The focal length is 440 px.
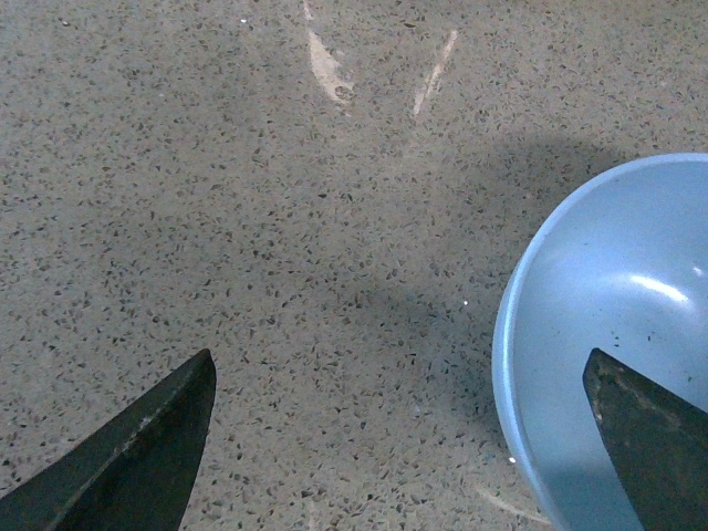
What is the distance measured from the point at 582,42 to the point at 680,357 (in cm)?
15.5

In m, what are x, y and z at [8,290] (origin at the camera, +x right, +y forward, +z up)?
(-0.134, 0.169, -0.007)

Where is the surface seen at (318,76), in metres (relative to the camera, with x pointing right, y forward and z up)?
(-0.016, 0.203, 0.090)

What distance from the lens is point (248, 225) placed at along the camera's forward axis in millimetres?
181

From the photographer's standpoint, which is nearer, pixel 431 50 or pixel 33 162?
pixel 33 162

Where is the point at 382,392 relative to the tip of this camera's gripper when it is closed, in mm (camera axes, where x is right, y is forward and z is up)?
(2, 64, -24)

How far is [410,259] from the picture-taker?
180 millimetres

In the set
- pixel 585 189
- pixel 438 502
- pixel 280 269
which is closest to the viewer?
pixel 585 189

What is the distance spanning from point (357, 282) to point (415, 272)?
0.024m

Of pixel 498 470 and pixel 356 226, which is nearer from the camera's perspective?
pixel 498 470

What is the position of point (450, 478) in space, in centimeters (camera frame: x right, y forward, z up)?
(3.5, 15.9, -7.5)

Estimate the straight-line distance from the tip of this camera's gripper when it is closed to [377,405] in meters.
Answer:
0.069

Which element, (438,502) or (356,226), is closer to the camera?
(438,502)

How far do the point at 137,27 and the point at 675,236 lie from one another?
249 mm

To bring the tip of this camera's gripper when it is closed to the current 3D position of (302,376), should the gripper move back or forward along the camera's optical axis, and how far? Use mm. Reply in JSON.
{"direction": "forward", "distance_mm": 64}

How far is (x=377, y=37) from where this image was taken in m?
0.211

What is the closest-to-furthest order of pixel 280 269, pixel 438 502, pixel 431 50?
1. pixel 438 502
2. pixel 280 269
3. pixel 431 50

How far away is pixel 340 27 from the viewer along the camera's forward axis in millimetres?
212

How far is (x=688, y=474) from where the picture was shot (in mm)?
73

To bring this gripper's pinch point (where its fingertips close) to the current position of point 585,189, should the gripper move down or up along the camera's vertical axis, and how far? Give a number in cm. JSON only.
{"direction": "up", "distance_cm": 4.5}

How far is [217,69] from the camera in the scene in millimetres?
202

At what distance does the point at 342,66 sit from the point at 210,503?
0.622ft

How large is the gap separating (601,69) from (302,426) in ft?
0.705

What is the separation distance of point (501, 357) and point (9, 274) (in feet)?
0.601

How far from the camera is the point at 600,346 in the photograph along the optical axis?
17.5 cm

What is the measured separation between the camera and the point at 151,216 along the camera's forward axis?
0.180 metres

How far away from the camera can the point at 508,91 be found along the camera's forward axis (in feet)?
0.677
